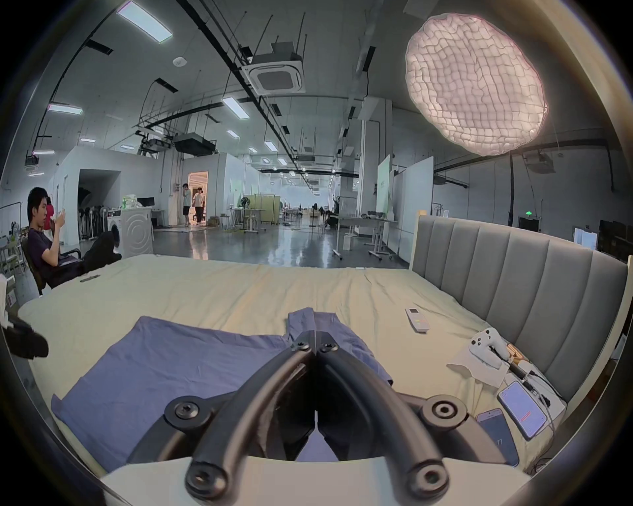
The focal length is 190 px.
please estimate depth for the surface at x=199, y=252 3.19 m
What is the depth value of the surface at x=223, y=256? 3.03 m
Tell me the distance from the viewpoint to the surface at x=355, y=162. 6.77 m
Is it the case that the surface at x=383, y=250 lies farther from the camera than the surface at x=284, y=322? yes
